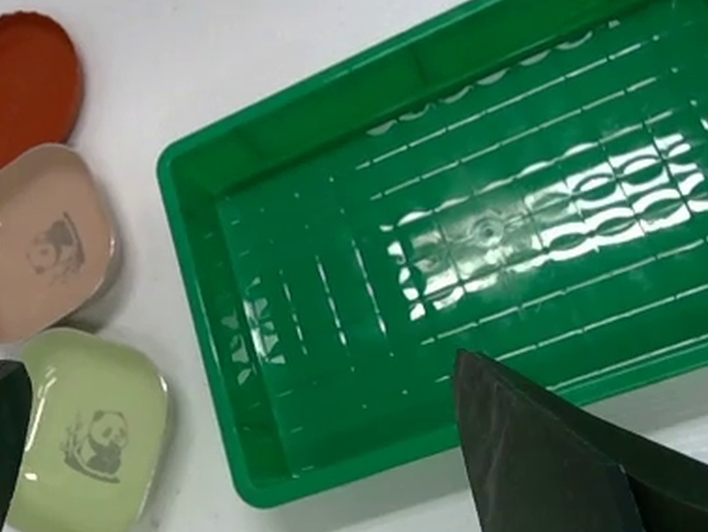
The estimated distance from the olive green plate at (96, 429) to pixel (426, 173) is 29.7cm.
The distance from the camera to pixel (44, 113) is 60.9cm.
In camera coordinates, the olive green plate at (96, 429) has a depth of 52.0cm.
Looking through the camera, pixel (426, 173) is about 50.1cm away.
